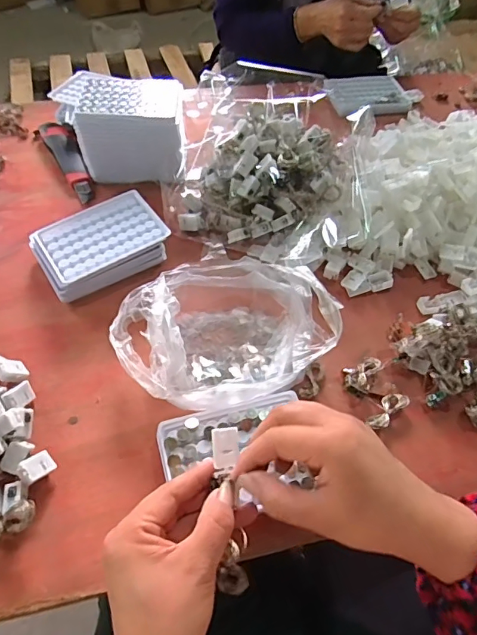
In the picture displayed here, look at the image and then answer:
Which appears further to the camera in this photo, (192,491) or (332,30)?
(332,30)

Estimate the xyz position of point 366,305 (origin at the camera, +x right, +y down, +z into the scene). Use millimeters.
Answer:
(148, -14, 535)

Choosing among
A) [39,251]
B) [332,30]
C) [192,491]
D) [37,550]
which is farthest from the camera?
[332,30]

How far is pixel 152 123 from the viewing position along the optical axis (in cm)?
57.3

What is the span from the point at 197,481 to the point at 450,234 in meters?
0.431

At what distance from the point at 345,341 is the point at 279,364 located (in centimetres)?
8.8

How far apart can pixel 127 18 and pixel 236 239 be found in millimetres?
1904

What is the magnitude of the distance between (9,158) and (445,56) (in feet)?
4.623

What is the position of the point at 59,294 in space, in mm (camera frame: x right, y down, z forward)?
(-193, -25, 498)

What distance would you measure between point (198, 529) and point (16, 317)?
1.104ft

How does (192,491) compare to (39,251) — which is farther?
(39,251)

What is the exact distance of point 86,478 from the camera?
402mm

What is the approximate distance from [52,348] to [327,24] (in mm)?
756

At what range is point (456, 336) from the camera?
1.542 feet

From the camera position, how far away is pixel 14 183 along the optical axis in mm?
623

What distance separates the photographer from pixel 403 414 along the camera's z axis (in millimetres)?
451

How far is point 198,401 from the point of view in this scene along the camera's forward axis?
1.367 feet

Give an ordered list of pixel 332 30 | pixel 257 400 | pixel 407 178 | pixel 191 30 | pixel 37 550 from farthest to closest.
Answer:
pixel 191 30 → pixel 332 30 → pixel 407 178 → pixel 257 400 → pixel 37 550

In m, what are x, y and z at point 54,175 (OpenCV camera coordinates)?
(-0.254, -0.197, 0.639)

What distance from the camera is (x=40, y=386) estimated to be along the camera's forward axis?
1.475 feet

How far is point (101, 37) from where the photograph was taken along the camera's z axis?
77.57 inches

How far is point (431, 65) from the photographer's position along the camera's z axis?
1.473m
